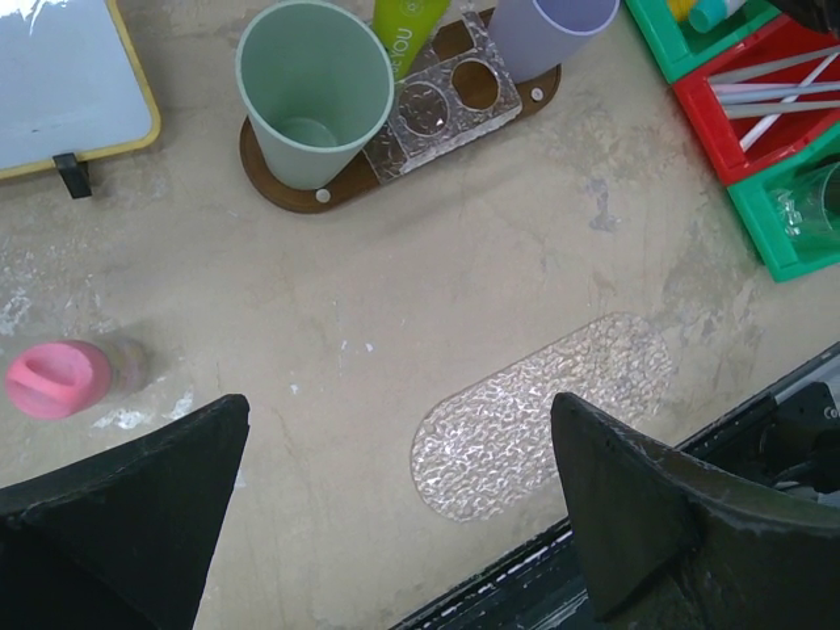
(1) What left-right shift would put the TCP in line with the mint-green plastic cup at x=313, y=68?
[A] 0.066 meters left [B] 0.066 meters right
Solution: A
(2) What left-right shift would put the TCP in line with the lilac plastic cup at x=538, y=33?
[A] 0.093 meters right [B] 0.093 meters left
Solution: A
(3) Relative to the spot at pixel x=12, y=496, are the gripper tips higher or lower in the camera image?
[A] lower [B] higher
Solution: B
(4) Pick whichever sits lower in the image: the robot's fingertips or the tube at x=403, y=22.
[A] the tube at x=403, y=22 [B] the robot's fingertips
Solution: B
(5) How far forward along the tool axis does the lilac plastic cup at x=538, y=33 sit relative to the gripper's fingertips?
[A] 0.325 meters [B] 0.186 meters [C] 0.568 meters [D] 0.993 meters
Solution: A
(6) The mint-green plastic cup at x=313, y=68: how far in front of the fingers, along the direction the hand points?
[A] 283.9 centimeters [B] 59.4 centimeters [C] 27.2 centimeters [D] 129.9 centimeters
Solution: C
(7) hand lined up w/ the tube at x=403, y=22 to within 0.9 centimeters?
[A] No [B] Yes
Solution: A
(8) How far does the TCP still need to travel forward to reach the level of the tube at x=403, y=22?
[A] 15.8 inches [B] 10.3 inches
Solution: B
